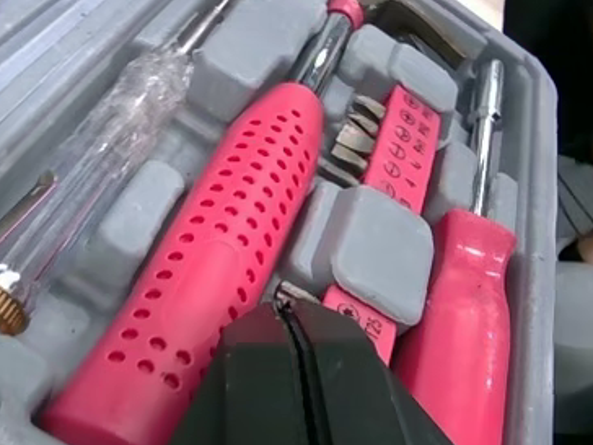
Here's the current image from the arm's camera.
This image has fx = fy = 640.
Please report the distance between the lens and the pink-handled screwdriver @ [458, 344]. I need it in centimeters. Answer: Approximately 13.1 centimeters
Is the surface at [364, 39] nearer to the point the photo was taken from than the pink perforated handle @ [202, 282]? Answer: No
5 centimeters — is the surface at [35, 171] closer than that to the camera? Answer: No
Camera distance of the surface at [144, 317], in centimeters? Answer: Approximately 10.2 centimeters
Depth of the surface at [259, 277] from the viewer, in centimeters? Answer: Approximately 11.7 centimeters
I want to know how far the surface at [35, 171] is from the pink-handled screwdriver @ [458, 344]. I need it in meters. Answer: Approximately 0.088 meters
